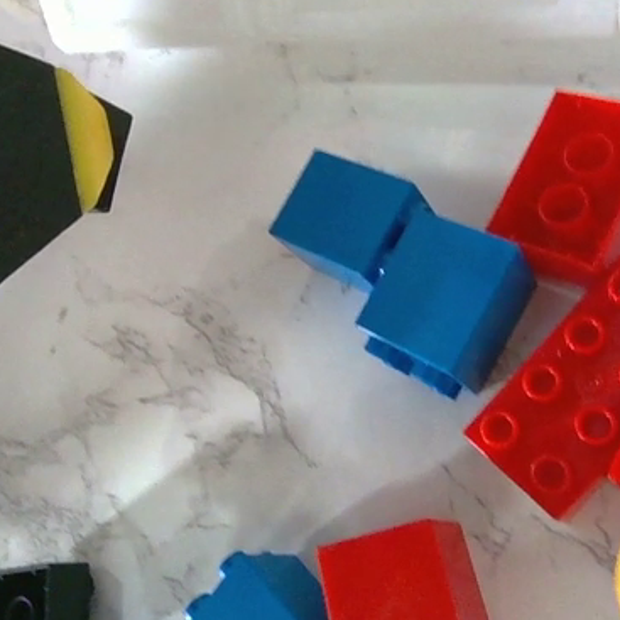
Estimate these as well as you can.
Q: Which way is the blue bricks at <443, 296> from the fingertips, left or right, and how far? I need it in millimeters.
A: My estimate is 40 mm to the right.
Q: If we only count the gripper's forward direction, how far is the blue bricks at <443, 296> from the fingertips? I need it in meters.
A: Still 0.092 m.
